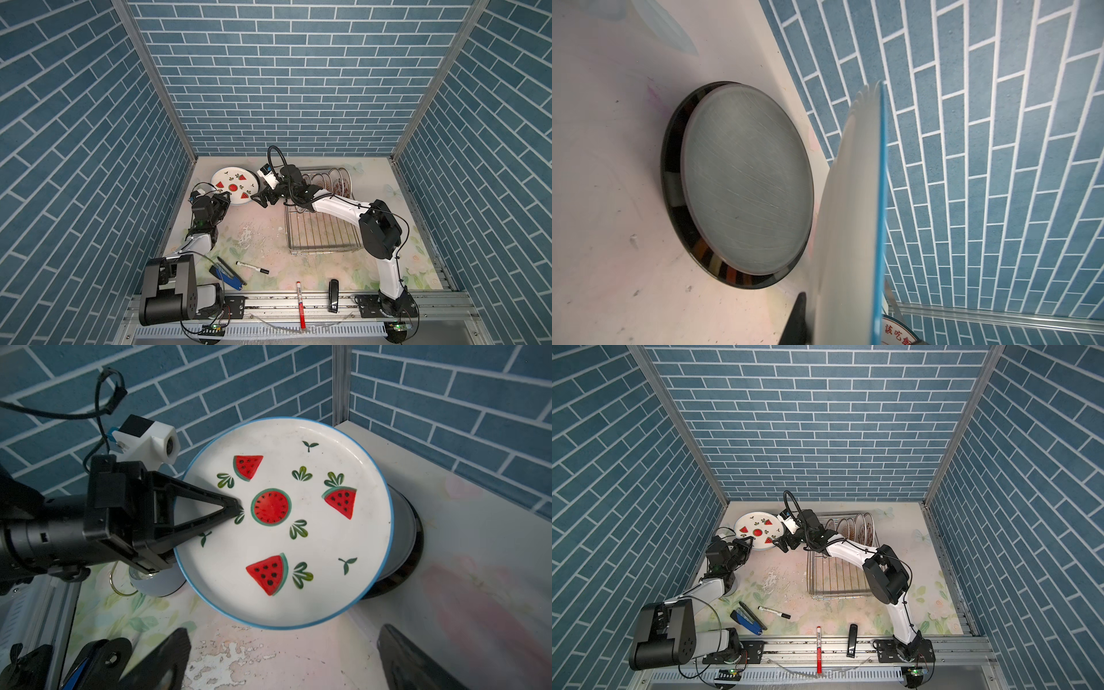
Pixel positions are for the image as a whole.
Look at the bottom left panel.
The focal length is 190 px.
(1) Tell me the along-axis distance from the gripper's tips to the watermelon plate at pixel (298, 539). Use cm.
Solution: 9.8
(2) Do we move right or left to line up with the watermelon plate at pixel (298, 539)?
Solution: right
